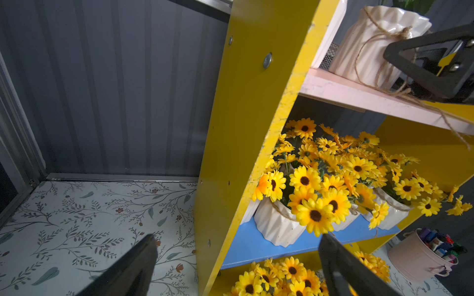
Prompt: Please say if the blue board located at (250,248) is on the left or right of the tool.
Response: right

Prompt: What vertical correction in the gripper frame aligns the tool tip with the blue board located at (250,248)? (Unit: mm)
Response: The gripper's vertical error to the blue board located at (250,248), expressed in its own frame, is 182 mm down.

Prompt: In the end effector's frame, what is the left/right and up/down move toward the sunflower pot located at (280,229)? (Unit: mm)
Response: Shift 73 mm to the right and 152 mm down.

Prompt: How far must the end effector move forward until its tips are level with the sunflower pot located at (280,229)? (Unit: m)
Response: Looks like 0.127 m.

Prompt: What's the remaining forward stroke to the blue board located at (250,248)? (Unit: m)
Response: About 0.117 m.

